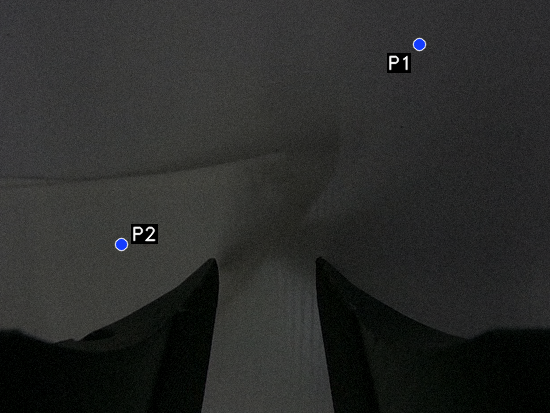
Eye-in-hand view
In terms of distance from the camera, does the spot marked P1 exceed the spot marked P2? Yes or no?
no
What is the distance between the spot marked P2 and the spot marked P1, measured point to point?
Roughly 19.2 cm in a straight line.
